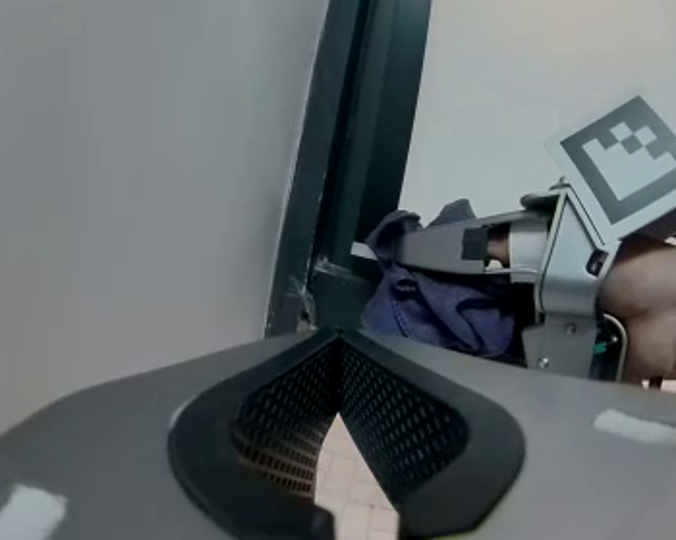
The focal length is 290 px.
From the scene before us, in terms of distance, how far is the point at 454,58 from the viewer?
0.260m

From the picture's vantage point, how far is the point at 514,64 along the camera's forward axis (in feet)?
0.811

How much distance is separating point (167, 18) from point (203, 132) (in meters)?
0.066

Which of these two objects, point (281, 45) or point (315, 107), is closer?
point (281, 45)

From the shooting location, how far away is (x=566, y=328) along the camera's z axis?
145mm

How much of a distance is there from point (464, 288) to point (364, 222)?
10.2cm

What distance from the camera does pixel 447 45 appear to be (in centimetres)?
25.6

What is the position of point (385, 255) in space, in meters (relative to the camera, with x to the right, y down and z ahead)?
(0.037, -0.011, 0.226)

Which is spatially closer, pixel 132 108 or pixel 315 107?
pixel 132 108

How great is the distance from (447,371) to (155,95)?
16.4cm

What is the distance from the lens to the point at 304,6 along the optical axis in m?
0.175

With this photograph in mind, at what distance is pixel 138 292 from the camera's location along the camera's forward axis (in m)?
0.148

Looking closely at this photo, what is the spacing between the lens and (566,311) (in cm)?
14.1

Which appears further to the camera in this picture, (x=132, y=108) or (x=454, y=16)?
(x=454, y=16)

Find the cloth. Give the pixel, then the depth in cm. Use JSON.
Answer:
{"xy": [435, 303], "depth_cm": 19.7}

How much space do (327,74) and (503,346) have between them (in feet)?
0.826

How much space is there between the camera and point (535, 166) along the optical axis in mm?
279

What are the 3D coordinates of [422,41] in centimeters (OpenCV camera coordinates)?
(7.4, -19.0, 19.2)
